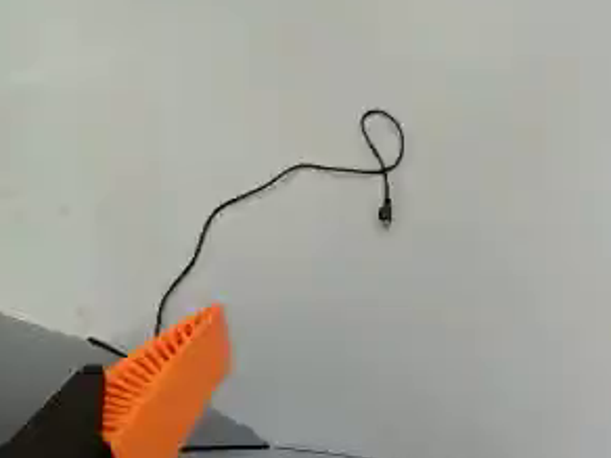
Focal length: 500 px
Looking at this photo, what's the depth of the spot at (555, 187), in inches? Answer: Depth: 38.1in.
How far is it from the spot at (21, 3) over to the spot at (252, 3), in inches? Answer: Around 25.2in, point to point.
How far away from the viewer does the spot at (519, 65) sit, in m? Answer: That's 1.106m.
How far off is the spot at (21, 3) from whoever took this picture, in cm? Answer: The spot at (21, 3) sits about 156.6cm away.
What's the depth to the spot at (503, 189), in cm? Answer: 99.7cm.
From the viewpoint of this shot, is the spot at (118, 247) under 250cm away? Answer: yes
